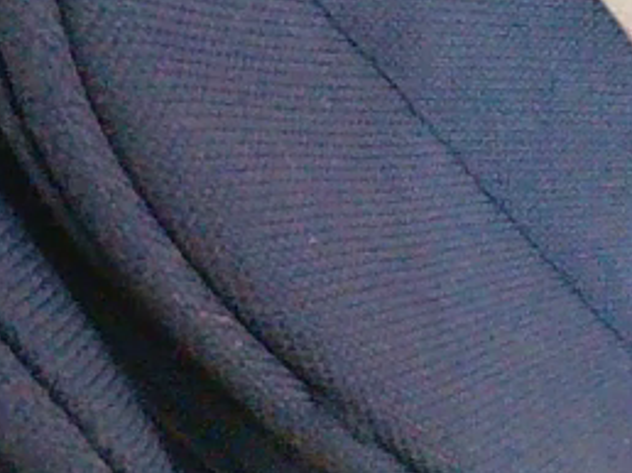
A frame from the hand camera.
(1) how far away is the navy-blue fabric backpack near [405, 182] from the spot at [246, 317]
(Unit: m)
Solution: 0.023 m or so.
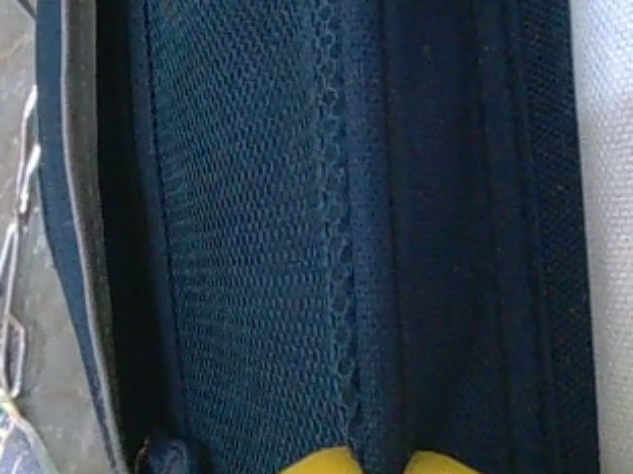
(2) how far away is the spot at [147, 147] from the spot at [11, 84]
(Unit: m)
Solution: 0.421 m or so.
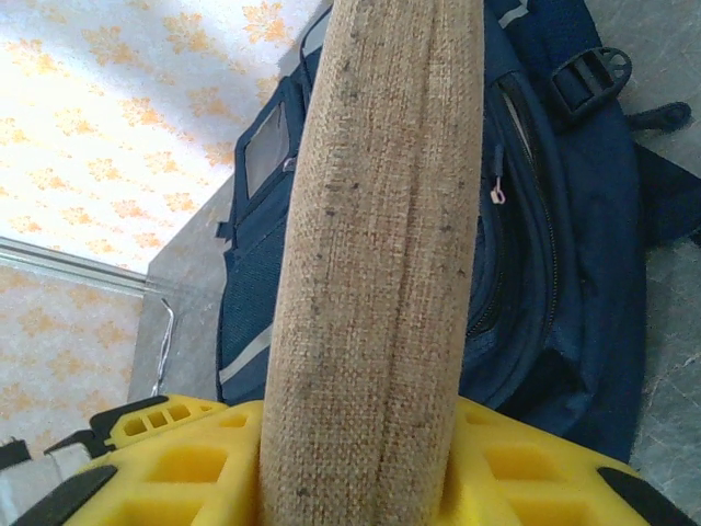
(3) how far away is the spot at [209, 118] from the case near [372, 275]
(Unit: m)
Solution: 0.613 m or so.
